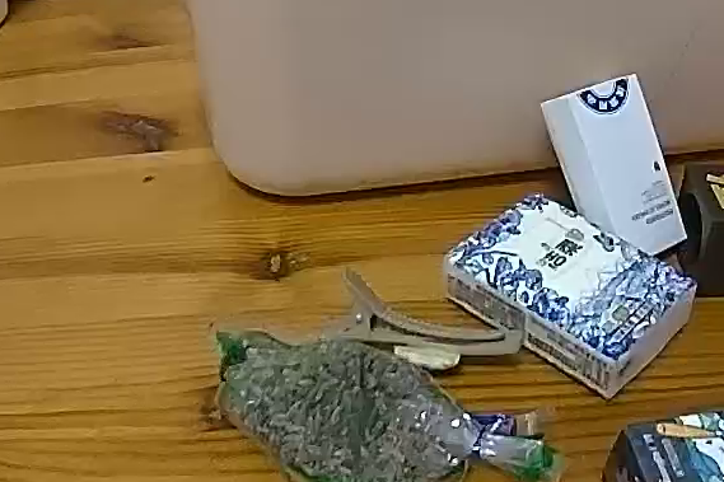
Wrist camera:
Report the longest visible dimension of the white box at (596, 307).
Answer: 67 mm
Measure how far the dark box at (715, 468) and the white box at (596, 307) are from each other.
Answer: 65 mm
